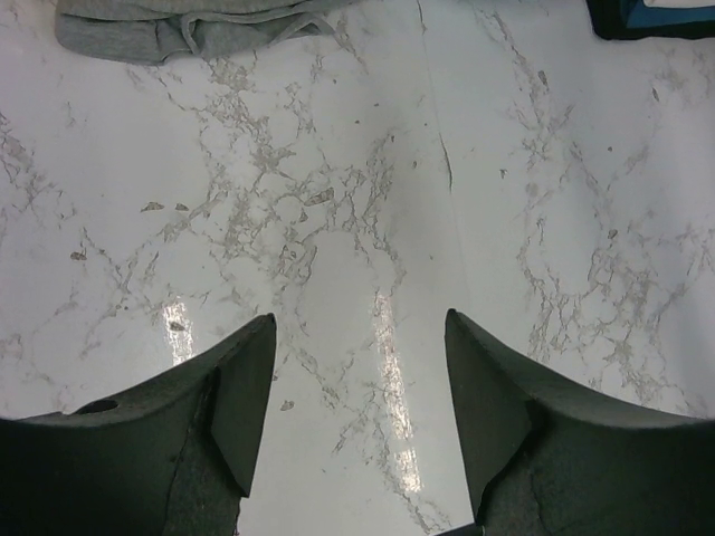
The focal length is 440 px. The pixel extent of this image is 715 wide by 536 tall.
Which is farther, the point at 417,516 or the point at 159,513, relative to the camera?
the point at 417,516

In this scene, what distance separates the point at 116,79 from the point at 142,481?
0.35 m

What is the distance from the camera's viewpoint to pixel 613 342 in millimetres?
417

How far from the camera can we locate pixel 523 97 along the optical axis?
399 millimetres

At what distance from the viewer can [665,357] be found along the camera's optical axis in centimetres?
43.1

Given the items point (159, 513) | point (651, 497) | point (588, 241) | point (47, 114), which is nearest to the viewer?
point (651, 497)

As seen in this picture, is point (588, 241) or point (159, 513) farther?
point (588, 241)

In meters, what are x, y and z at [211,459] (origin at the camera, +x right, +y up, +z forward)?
(-0.031, -0.039, 0.089)

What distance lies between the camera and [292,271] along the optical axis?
349 millimetres

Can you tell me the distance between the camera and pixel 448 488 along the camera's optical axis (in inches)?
14.80

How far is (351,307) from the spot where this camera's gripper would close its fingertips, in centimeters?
21.0

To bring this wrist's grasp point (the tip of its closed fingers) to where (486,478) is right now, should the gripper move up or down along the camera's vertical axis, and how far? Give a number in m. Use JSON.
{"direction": "down", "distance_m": 0.030}

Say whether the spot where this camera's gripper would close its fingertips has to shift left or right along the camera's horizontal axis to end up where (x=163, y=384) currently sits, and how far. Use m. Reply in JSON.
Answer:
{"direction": "left", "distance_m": 0.038}

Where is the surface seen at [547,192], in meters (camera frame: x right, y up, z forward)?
(0.170, 0.071, 0.403)

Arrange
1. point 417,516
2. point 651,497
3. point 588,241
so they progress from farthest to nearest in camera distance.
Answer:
point 588,241
point 417,516
point 651,497

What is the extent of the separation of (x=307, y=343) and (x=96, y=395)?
0.16 m

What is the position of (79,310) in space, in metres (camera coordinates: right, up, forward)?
(-0.205, -0.030, 0.313)

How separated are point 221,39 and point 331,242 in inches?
6.83

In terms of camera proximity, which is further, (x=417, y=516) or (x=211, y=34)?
(x=417, y=516)

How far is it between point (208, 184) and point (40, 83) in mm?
134

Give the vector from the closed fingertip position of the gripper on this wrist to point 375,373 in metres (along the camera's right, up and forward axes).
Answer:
(0.012, -0.067, 0.214)

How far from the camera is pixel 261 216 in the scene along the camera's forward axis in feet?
1.13

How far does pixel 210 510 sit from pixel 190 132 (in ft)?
1.00

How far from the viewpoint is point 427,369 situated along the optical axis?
0.37 metres

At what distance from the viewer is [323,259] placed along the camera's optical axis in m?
0.35

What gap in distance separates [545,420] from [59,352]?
13.62 inches

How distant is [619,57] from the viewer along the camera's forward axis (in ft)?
1.39
